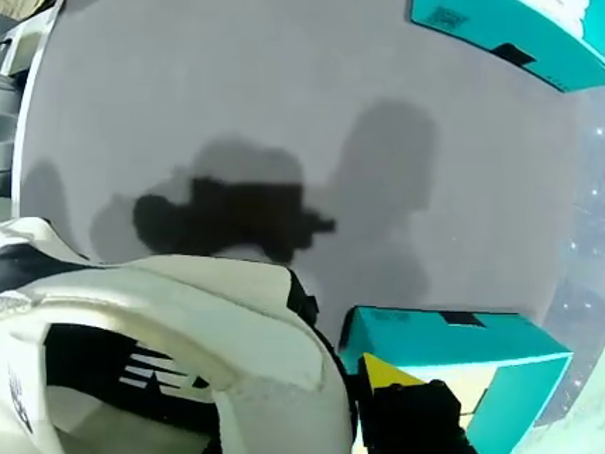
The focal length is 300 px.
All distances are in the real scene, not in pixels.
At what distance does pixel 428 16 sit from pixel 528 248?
37.0 cm

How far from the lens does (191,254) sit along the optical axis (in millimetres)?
373

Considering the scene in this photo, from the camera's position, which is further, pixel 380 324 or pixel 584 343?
pixel 584 343

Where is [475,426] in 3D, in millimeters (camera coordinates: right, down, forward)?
(318, 376, 399)

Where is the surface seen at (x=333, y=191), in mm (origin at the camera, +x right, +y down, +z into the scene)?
(37, -44, 357)

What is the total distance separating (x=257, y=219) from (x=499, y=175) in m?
0.34

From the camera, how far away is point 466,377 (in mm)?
403

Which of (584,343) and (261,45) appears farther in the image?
(584,343)

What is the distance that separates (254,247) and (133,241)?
7.01 inches

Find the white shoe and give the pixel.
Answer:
(150,375)

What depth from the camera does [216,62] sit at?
32.9 cm

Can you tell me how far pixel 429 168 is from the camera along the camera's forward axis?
0.35 meters

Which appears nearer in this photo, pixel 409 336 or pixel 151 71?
pixel 409 336

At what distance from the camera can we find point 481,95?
329 mm

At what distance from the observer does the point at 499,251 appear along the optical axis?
0.37 m

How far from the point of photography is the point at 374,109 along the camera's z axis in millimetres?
338

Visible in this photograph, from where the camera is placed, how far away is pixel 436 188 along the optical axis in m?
0.35

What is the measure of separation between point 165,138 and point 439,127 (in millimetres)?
349
